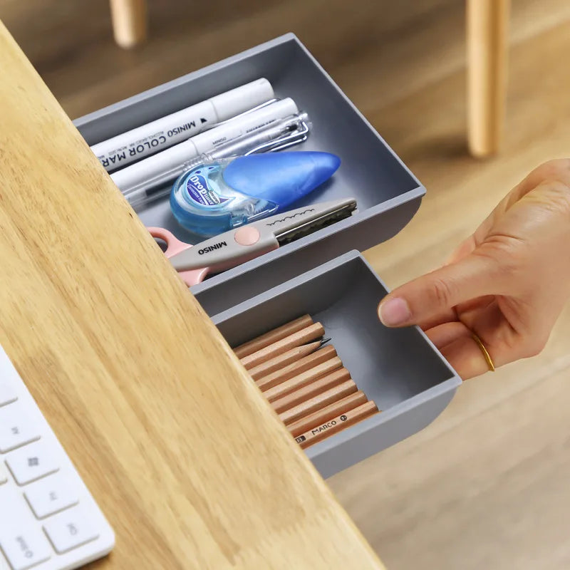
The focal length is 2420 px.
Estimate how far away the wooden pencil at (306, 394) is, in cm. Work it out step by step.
Edge pixels: (274, 409), (348, 372)
Physical size across the line of sight ≈ 4.3 cm
Apparent size = √((348 − 274)² + (409 − 372)²) = 83 px
Depth = focal length × physical size ÷ apparent size = 2420 × 4.3 ÷ 83 = 125.4 cm
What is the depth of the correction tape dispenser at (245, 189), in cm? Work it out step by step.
Edge pixels: (173, 216), (338, 156)
Physical size across the line of sight ≈ 9.5 cm
Apparent size = √((338 − 173)² + (216 − 156)²) = 176 px
Depth = focal length × physical size ÷ apparent size = 2420 × 9.5 ÷ 176 = 130.6 cm
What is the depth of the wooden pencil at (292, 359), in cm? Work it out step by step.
Edge pixels: (251, 376), (329, 338)
Physical size across the line of sight ≈ 4.5 cm
Apparent size = √((329 − 251)² + (376 − 338)²) = 87 px
Depth = focal length × physical size ÷ apparent size = 2420 × 4.5 ÷ 87 = 125.2 cm
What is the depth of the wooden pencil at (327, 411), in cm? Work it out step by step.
Edge pixels: (290, 431), (365, 395)
Physical size across the line of sight ≈ 4.3 cm
Apparent size = √((365 − 290)² + (431 − 395)²) = 83 px
Depth = focal length × physical size ÷ apparent size = 2420 × 4.3 ÷ 83 = 125.4 cm
